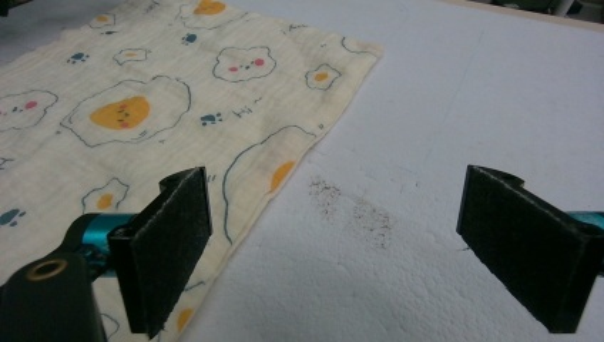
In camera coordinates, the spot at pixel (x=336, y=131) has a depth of 19.9 centimetres.
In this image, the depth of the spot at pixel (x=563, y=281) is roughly 6.2 centimetres.
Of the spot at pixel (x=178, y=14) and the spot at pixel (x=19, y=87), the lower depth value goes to the spot at pixel (x=19, y=87).
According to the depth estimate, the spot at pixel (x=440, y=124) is 20.1 centimetres from the camera.
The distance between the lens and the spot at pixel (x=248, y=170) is 18.0 centimetres.
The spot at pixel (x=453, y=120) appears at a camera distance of 20.3 centimetres.
